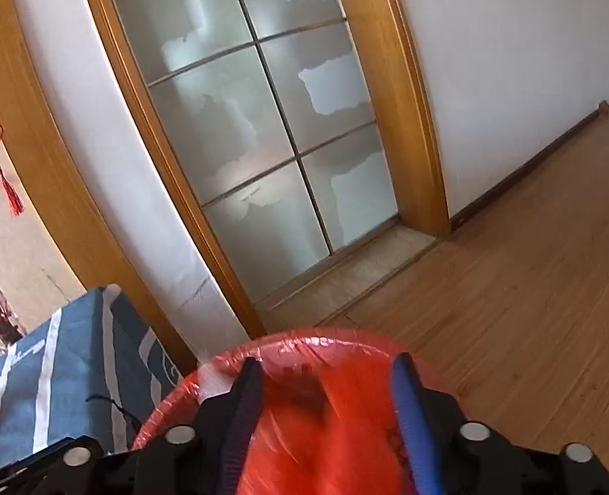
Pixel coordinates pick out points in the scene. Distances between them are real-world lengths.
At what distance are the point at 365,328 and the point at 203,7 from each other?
4.479 feet

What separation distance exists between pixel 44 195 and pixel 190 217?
439 millimetres

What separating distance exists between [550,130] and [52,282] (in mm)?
2717

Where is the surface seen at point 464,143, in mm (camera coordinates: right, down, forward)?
(737, -500, 1520)

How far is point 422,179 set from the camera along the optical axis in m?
1.52

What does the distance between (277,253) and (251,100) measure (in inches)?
25.68

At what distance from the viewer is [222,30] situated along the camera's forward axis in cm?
114.7

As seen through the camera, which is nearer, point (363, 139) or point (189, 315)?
point (189, 315)

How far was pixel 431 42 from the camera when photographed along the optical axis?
125.7 centimetres

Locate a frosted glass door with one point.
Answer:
(259, 110)

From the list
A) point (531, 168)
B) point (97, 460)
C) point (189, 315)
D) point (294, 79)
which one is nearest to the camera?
point (97, 460)

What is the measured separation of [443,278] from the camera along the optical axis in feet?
4.64

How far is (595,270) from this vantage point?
1112 millimetres

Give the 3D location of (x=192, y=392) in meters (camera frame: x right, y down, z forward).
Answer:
(-0.105, 0.130, 0.301)

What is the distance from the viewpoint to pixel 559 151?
2.02 metres

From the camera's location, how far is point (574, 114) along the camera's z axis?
2.05 meters

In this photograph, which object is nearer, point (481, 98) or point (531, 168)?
point (481, 98)

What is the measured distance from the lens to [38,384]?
1.238 ft
